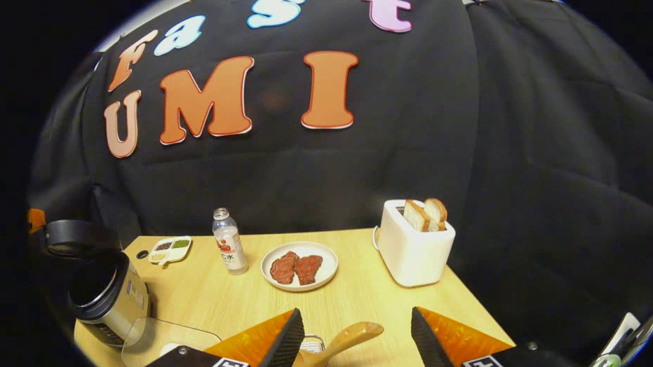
1. Any small divided dish in view?
Yep.
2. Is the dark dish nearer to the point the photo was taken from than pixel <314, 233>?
No dark dish in view.
3. Depth-wise, pixel <475, 225> or the small bottle: which comes first?
The small bottle.
4. Give a pixel on a white toaster, and its distance along the optical axis in centimeters.
<412, 244>, 41.1 cm
